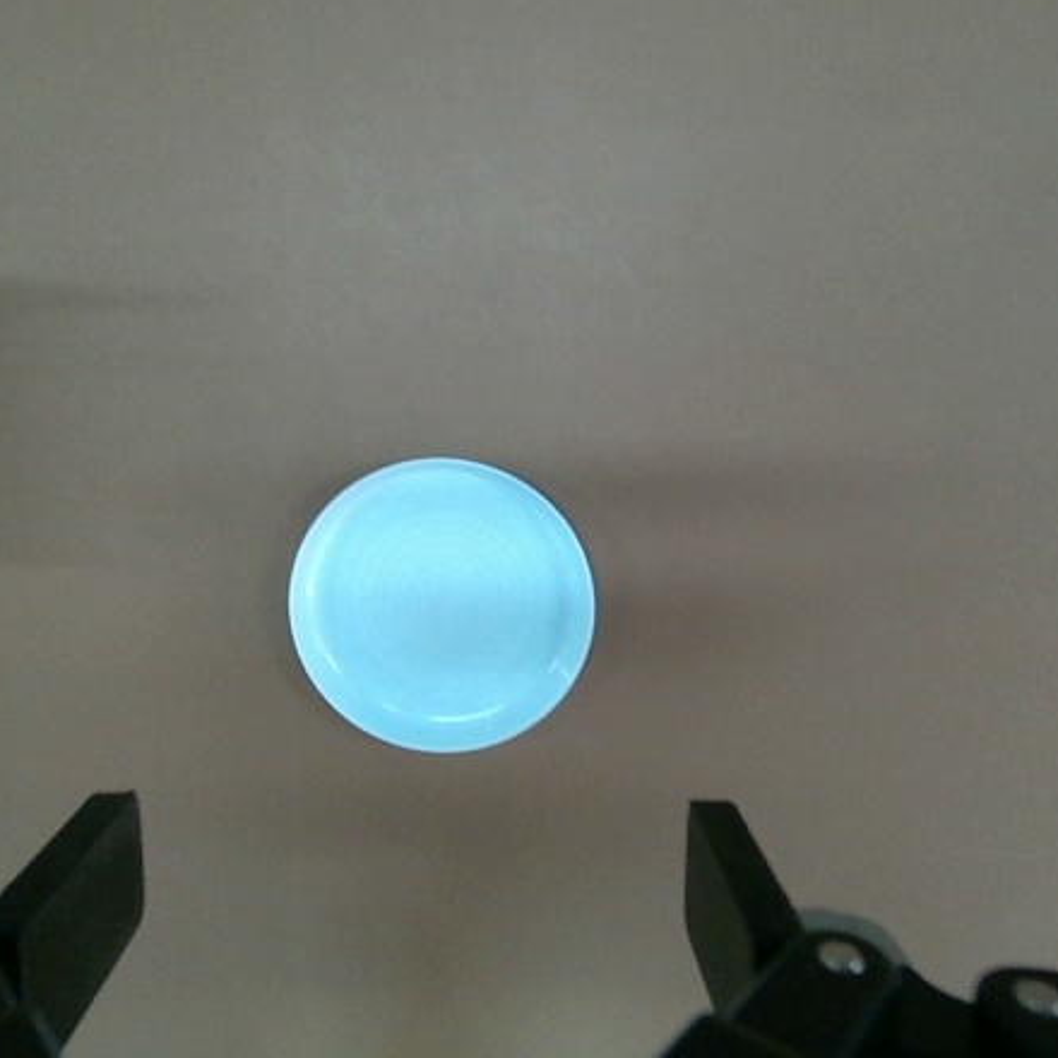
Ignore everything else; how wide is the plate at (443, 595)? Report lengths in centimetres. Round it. 19 cm
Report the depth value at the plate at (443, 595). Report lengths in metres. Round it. 0.58 m or so.
